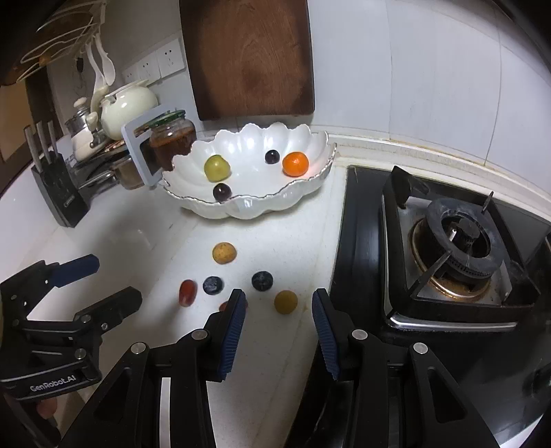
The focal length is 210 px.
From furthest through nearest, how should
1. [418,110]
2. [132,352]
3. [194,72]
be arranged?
[194,72], [418,110], [132,352]

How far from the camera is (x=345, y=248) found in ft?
0.792

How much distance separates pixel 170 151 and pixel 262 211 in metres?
0.260

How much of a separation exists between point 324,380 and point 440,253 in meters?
0.164

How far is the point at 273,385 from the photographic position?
14.9cm

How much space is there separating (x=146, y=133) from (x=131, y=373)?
0.477 metres

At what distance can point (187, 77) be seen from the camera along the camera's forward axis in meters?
0.369

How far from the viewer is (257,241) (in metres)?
0.271

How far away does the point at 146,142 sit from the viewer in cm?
36.7

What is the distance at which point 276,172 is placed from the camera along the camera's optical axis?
1.220 ft

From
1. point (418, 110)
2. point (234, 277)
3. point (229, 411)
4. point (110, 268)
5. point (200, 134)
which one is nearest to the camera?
point (229, 411)

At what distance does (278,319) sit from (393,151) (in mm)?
383

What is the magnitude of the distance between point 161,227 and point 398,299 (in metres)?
0.345

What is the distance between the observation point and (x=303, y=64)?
28.0 cm

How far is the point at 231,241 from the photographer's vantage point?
276 mm

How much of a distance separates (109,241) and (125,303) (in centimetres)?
30.9

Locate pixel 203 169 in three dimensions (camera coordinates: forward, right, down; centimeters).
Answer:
(35.7, -13.7, -12.4)

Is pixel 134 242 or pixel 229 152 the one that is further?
pixel 229 152

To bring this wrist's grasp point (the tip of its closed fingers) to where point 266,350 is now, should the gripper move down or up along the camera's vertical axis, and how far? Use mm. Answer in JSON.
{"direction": "down", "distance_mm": 67}

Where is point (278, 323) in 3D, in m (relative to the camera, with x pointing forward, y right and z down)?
(0.192, -0.001, 0.083)

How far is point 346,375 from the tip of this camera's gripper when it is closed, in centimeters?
7.1

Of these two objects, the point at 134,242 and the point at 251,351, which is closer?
the point at 251,351

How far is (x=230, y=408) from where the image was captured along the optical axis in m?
0.135

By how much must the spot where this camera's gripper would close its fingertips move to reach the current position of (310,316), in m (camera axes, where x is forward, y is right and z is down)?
(0.063, 0.030, 0.040)

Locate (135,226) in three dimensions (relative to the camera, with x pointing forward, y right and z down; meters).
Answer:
(0.332, -0.267, -0.019)

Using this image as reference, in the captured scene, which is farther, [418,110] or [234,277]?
[418,110]

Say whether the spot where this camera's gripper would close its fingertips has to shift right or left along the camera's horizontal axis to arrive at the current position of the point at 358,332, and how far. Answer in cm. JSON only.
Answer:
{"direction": "right", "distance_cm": 3.1}
